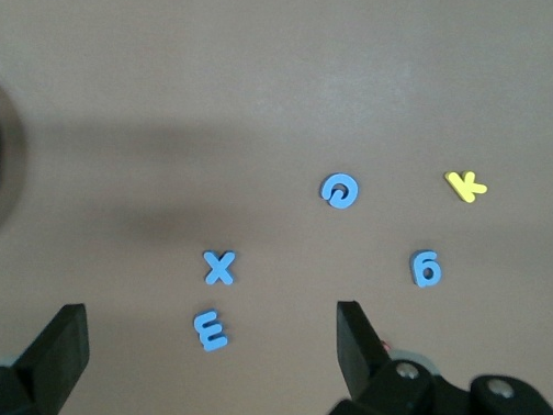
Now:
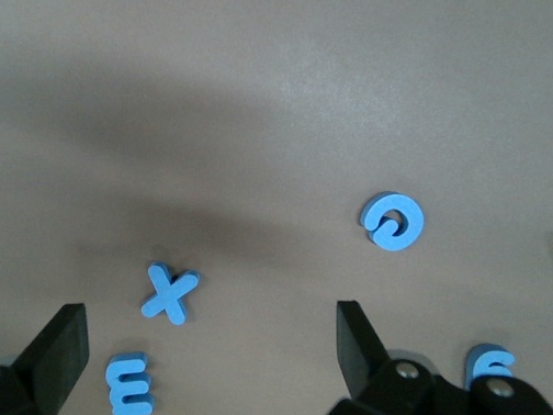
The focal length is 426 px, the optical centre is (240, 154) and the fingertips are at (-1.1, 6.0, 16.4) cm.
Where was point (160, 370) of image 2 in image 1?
[226, 316]
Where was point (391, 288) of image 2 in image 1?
[350, 231]
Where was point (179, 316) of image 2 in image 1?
[229, 280]
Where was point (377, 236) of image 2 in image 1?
[333, 201]
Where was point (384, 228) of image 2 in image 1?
[335, 196]
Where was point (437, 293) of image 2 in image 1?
[378, 227]
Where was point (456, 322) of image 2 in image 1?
[395, 241]
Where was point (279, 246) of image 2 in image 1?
[277, 223]
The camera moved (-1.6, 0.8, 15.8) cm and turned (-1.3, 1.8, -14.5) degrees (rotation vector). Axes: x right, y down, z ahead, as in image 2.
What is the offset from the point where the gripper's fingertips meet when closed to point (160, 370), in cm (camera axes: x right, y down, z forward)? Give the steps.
Same point in image 1: (226, 316)
Lens distortion: small
With the camera's turn undone = (226, 316) rotated by (1.3, -1.8, 14.5) degrees = (174, 295)
Parallax in y = 295 - 370 = -75 px
Pixels from centre = 295 - 154 = 141 px
Depth = (focal length * move down - pixels from centre * move ahead) / parallax = (426 * 0.8 - 141 * 15.8) / (-75) = (340.8 - 2227.8) / (-75) = -1887 / (-75) = 25.2 cm
Right of the camera = (x - centre x) * depth / focal length = (160 - 240) * 25.2 / 426 = -4.7 cm
Down from the camera = (y - centre y) * depth / focal length = (370 - 154) * 25.2 / 426 = 12.8 cm
From the fingertips = (right, down, depth) - fingertips = (-4.7, 12.8, 25.2) - (-1.1, 6.0, 16.4) = (-3.6, 6.8, 8.8) cm
Between the fingers? no
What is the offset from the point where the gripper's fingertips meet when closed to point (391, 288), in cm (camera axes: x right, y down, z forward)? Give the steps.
Same point in image 1: (350, 231)
Lens distortion: small
With the camera's turn undone = (350, 231) rotated by (1.3, -1.8, 14.5) degrees = (314, 244)
Parallax in x = 314 - 391 = -77 px
Pixels from centre = 314 - 240 = 74 px
Depth = (focal length * move right - pixels from centre * move ahead) / parallax = (426 * (-1.6) - 74 * 15.8) / (-77) = (-681.6 - 1169.2) / (-77) = -1850.8 / (-77) = 24.0 cm
Right of the camera = (x - centre x) * depth / focal length = (391 - 240) * 24.0 / 426 = 8.5 cm
Down from the camera = (y - centre y) * depth / focal length = (288 - 154) * 24.0 / 426 = 7.5 cm
From the fingertips = (right, down, depth) - fingertips = (8.5, 7.5, 24.0) - (-1.1, 6.0, 16.4) = (9.6, 1.5, 7.6) cm
Between the fingers? no
